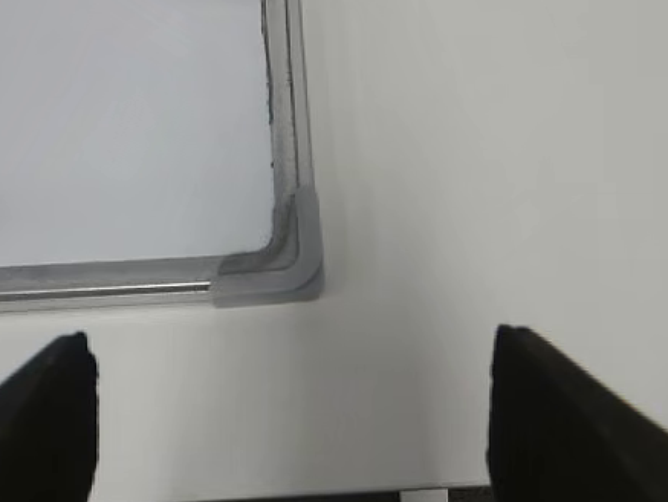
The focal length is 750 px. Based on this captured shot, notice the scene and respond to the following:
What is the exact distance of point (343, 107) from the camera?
351mm

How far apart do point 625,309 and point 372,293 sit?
10.5cm

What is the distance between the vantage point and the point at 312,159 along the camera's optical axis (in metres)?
0.34

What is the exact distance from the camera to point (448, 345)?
0.31 metres

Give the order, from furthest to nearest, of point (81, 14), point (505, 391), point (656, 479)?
point (81, 14) → point (505, 391) → point (656, 479)

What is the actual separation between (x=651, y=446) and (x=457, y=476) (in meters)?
0.22

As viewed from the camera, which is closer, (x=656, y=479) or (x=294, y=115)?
(x=656, y=479)

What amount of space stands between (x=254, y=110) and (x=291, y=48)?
0.135 ft

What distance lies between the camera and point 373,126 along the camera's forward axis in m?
0.35

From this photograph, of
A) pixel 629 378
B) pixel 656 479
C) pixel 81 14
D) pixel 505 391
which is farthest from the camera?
pixel 81 14

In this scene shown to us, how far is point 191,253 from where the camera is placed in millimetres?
313

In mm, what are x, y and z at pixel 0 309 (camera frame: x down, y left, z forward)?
(24, 138, 308)

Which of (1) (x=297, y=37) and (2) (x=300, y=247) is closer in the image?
(2) (x=300, y=247)

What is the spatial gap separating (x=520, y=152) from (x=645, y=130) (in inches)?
2.33

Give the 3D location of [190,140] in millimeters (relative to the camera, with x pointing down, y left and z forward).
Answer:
(-50, 65, 334)

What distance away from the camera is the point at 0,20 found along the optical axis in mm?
356

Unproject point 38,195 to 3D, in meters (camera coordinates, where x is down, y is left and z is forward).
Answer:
(-0.024, 0.129, 0.324)

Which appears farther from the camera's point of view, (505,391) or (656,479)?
(505,391)

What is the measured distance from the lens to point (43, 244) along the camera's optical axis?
1.035 ft

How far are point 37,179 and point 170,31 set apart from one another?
0.313ft

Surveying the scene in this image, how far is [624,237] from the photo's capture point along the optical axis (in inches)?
13.10

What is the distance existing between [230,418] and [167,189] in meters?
0.10

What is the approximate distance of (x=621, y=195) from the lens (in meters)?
0.34
